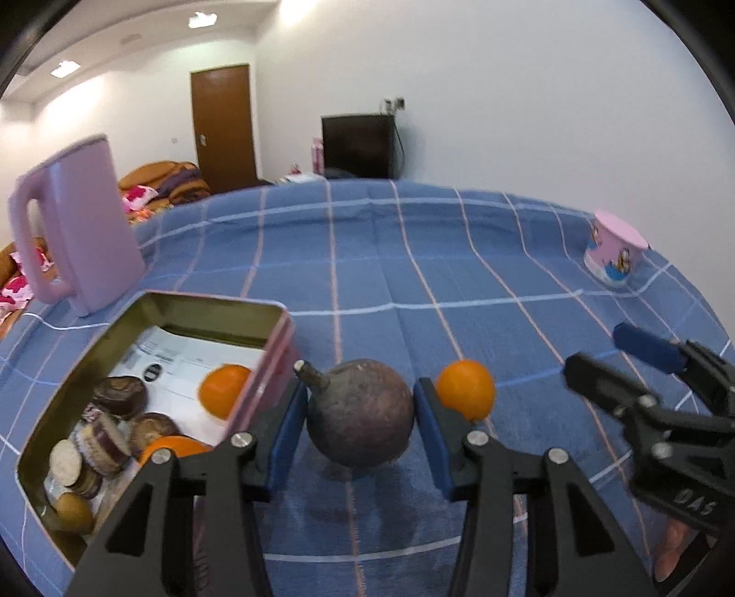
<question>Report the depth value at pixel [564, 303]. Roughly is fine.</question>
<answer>Measured from the camera, pixel [564, 303] is 0.25 m away.</answer>
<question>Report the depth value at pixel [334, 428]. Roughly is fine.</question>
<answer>Measured from the camera, pixel [334, 428] is 0.10 m away.</answer>
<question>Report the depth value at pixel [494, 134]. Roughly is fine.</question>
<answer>Measured from the camera, pixel [494, 134] is 0.95 m away.</answer>
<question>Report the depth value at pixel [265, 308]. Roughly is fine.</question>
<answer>Measured from the camera, pixel [265, 308] is 0.17 m away.</answer>
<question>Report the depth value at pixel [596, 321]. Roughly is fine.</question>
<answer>Measured from the camera, pixel [596, 321] is 0.22 m away.</answer>
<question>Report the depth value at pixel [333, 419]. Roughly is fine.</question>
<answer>Measured from the camera, pixel [333, 419] is 0.10 m away.</answer>
